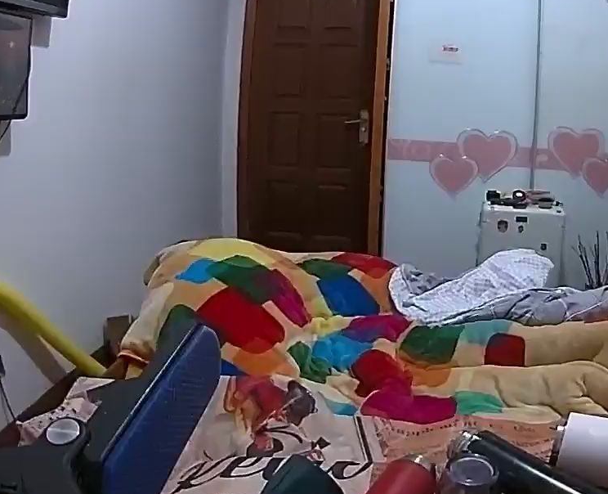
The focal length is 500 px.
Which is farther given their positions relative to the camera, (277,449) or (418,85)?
(418,85)

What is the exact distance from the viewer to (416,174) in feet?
7.640

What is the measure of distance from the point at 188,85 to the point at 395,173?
1203 mm

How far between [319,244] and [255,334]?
7.298ft

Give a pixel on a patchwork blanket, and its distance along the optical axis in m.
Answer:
[397,351], 1.025 m

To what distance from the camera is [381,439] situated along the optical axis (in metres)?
0.749

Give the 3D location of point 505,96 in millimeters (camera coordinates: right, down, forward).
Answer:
(929, -700, 2138)

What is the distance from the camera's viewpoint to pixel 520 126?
2.152 m

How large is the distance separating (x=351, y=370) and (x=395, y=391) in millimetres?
153

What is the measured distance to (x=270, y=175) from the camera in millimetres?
3148

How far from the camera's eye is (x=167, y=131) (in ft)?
7.919

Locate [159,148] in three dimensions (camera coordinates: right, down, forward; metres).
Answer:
(-0.716, -0.450, 2.351)

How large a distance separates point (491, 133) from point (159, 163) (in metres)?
1.603

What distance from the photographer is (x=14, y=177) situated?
137.3 cm

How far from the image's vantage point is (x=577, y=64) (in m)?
2.004

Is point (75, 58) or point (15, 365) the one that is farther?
point (75, 58)

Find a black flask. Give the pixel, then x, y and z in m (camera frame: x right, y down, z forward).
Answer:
(544, 490), at (0.224, 0.257, 0.426)

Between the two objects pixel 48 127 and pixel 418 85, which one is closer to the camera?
pixel 48 127

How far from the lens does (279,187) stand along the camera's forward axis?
3.154m
